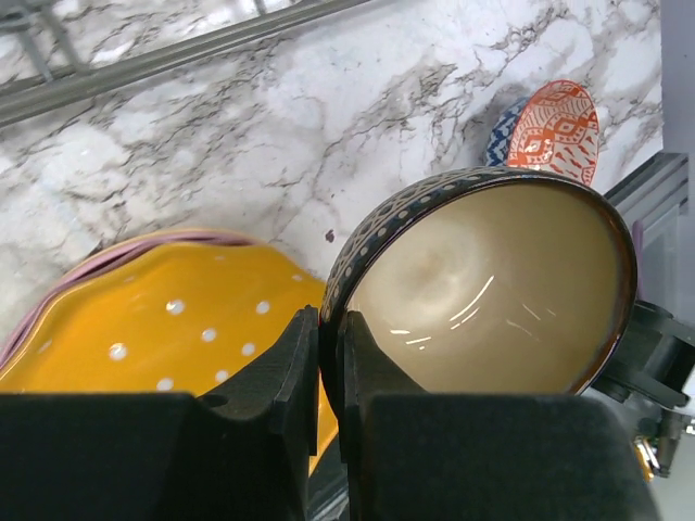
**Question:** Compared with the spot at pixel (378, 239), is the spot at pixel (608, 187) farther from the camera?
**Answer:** yes

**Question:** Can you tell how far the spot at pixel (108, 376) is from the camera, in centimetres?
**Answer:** 21.8 cm

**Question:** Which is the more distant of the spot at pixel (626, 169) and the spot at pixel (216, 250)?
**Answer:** the spot at pixel (626, 169)

